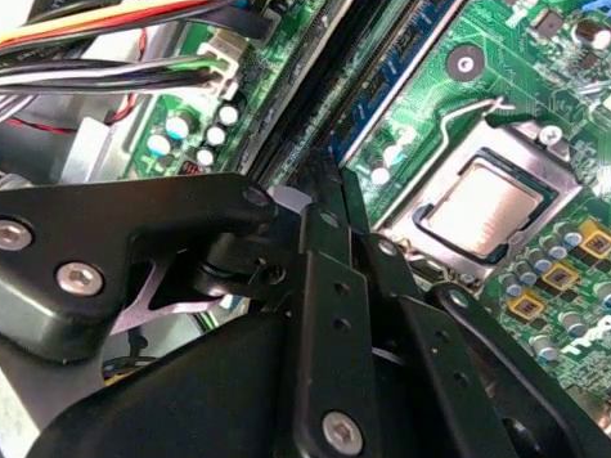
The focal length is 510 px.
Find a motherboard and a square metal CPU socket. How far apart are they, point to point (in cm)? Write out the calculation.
Motherboard: pixel (511, 107), depth ≈ 16.4 cm
Square metal CPU socket: pixel (471, 216), depth ≈ 18.4 cm
Gap in the image plane ≈ 3.6 cm
Depth gap = 18.4 − 16.4 = 2.0 cm
Total distance = √(gap in the image plane² + depth gap²) = √(3.6² + 2.0²) = 4.1 cm
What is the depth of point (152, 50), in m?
0.17
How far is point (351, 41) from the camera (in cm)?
15.8
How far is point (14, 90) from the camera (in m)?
0.12
